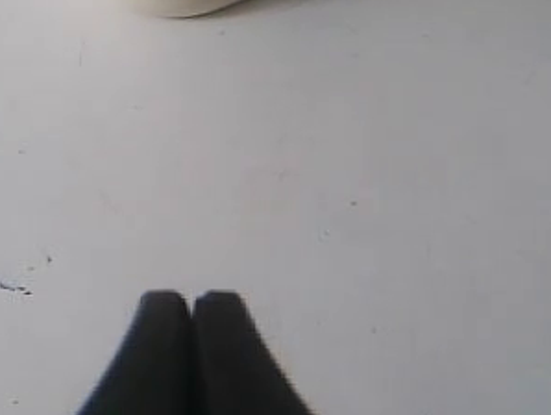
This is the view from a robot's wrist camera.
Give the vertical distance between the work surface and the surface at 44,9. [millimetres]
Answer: 0 mm
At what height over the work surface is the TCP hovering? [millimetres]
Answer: 151 mm
